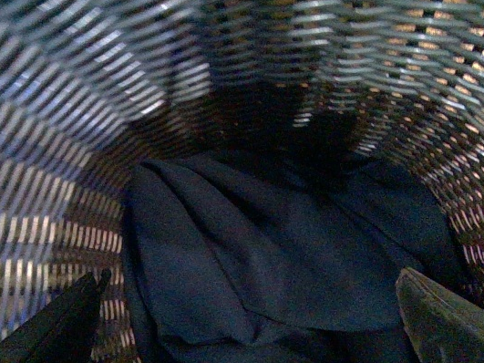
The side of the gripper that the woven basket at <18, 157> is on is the left.
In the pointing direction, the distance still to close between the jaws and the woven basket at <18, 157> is 10.5 cm.
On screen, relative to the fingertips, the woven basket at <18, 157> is higher.
